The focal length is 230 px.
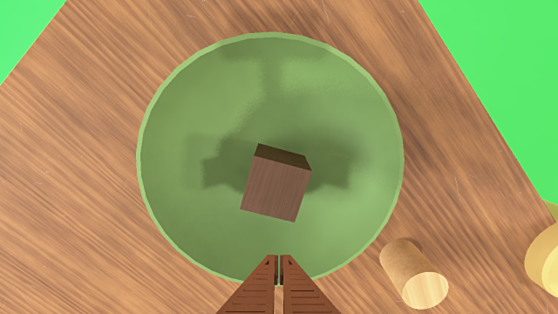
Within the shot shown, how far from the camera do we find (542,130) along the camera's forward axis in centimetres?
83.2

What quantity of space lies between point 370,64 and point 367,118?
0.178 ft

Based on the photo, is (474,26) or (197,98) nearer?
(197,98)

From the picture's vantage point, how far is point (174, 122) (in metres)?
0.173

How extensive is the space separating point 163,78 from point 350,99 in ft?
0.517

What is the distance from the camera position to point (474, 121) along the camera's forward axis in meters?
0.208

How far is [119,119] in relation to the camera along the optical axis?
0.664ft

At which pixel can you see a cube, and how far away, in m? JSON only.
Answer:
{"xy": [275, 183], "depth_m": 0.169}

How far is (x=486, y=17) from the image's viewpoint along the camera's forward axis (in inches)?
28.77

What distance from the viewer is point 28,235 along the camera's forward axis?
232 millimetres

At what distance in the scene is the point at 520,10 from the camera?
2.382 ft

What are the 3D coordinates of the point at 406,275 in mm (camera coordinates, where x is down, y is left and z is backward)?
(106, -114, -202)

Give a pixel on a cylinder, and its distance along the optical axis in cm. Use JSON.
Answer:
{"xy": [413, 275], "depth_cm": 19.8}

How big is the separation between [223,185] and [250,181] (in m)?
0.057

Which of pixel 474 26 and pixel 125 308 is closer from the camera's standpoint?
pixel 125 308

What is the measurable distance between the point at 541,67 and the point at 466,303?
975 mm

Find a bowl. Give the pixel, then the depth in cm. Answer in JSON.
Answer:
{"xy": [281, 112], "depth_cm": 19.8}

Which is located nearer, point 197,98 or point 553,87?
point 197,98

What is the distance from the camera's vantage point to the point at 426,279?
0.198 metres

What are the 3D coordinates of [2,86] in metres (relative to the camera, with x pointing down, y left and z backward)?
(-0.060, 0.237, -0.194)
